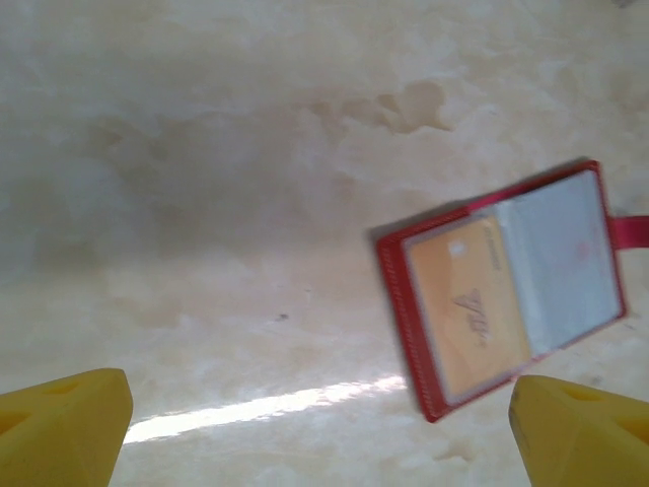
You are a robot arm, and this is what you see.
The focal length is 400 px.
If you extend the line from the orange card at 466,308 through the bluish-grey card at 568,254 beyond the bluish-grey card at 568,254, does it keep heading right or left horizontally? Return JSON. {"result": "right"}
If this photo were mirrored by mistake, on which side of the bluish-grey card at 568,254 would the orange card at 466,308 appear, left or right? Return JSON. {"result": "right"}
